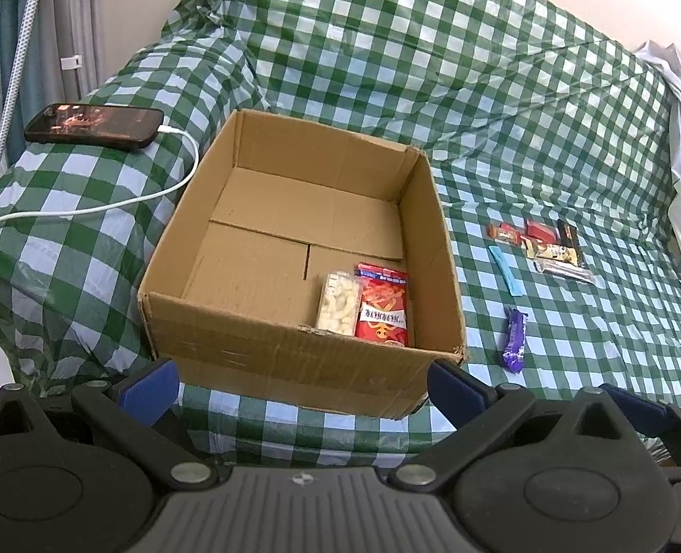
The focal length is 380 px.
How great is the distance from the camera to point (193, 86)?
49.0 centimetres

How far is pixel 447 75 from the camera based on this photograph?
71.0 centimetres

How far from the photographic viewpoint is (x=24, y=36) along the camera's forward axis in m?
0.421

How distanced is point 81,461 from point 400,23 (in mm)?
831

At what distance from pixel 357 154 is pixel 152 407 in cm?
50.2

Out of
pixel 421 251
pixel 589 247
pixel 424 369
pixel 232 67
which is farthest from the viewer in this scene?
pixel 589 247

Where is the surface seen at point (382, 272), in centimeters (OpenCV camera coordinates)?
(5.5, -0.6, 48.9)

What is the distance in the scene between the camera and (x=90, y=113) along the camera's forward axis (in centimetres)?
34.5

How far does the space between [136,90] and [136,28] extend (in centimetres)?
60.4

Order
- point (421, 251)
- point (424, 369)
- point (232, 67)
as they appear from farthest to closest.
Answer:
point (232, 67) → point (421, 251) → point (424, 369)

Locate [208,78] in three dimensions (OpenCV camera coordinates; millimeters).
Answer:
(-207, -320, 528)

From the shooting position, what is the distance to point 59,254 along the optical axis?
24.9 centimetres

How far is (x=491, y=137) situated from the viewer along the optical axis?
2.571ft

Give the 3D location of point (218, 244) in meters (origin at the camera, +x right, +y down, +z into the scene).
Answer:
(-0.153, -0.041, 0.465)

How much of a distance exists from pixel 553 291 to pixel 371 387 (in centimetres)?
44.3

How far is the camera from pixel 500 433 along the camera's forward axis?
7.5 centimetres

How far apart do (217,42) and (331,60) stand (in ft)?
0.763

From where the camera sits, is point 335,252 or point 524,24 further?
point 524,24

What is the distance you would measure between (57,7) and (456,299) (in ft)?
3.107

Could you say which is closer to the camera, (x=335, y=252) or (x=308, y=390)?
(x=308, y=390)

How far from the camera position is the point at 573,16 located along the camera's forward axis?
2.019ft

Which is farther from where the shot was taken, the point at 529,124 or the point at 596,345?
the point at 529,124

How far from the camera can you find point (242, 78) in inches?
24.22
